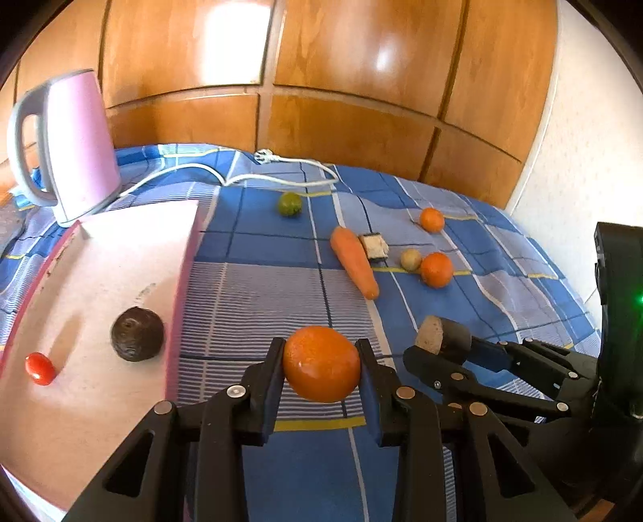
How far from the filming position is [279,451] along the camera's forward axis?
0.118 m

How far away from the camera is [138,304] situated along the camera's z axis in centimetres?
16.8

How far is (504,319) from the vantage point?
223mm

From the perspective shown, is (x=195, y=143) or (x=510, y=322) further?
(x=195, y=143)

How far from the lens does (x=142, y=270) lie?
19.5cm

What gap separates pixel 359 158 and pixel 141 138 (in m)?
0.484

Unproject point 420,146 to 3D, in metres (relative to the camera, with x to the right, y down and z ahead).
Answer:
(0.237, -0.310, 0.481)

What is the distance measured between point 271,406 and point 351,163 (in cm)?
52.2

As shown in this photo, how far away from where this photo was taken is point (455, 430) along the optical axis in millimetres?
62

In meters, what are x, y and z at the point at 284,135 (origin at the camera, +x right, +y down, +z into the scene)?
(-0.069, -0.291, 0.434)

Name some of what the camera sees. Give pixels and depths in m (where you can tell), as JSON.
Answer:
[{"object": "dark round fruit", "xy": [138, 334], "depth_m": 0.127}, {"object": "small yellowish fruit", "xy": [410, 259], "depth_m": 0.261}, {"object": "pink tray", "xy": [120, 249], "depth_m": 0.209}, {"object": "small red tomato", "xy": [39, 368]}, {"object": "pink kettle", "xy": [76, 144]}, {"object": "pale cut chunk", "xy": [373, 246], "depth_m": 0.254}]

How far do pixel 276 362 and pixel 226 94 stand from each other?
492 mm

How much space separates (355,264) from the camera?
23.4 cm

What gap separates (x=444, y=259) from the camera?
0.794 feet

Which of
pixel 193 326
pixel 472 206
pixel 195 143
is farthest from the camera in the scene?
pixel 472 206

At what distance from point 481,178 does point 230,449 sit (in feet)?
2.528

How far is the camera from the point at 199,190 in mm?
296
